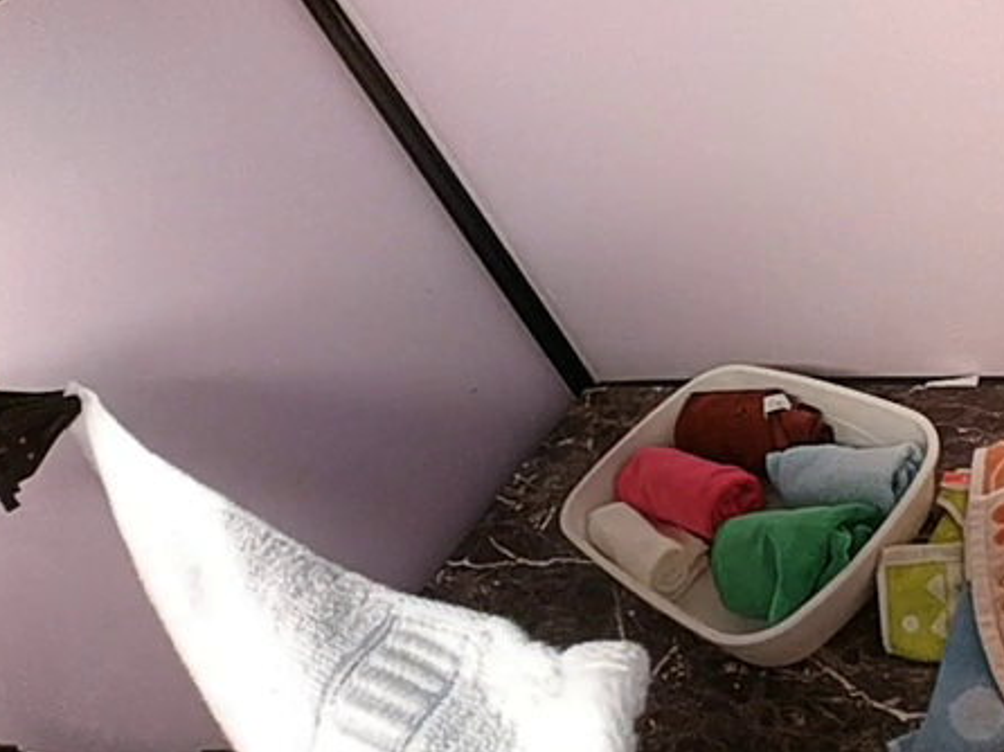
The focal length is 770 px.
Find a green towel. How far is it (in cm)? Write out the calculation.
Pixel: (780, 554)
Edge pixels: (795, 510), (802, 605)
Size in the image = √((802 − 795)² + (605 − 510)²) = 95 px
True size ≈ 7.6 cm
Distance from the camera = focal length × true size / size in the image = 770 × 7.6 / 95 = 61.6 cm
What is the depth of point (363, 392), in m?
0.989
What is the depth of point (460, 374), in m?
1.092
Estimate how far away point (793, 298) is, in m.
0.860
